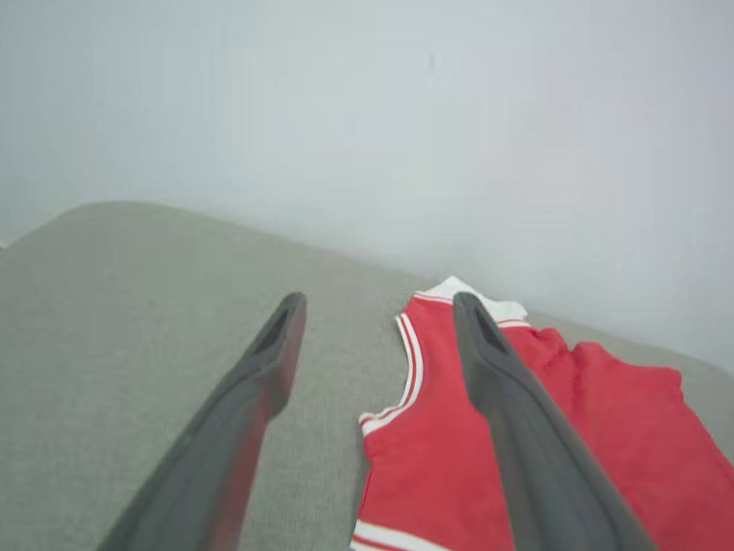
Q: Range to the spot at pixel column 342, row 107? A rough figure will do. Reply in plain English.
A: That's 53 centimetres.
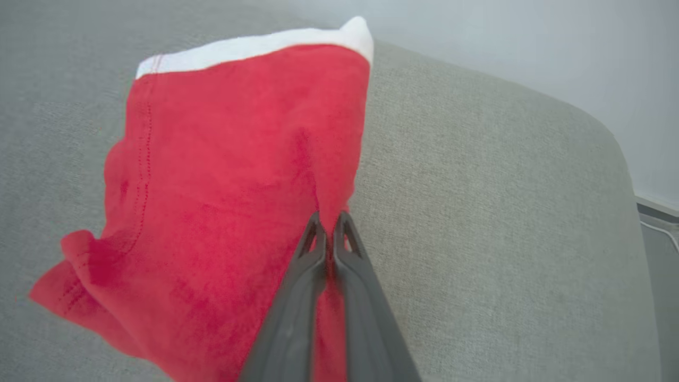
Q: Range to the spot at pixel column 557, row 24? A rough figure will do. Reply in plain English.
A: That's 35 centimetres.
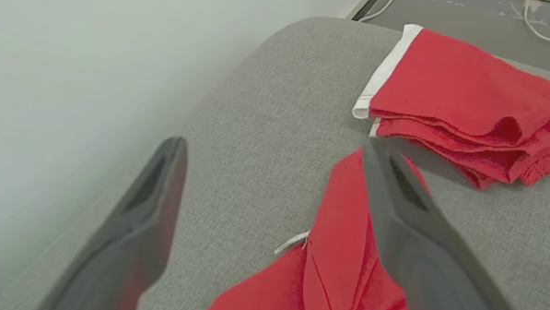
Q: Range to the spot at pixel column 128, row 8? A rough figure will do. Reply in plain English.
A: That's 50 centimetres.
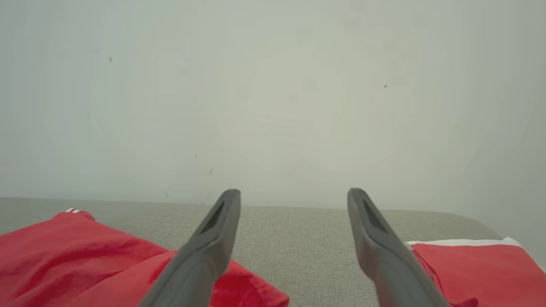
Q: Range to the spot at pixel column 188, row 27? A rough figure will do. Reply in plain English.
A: That's 55 centimetres.
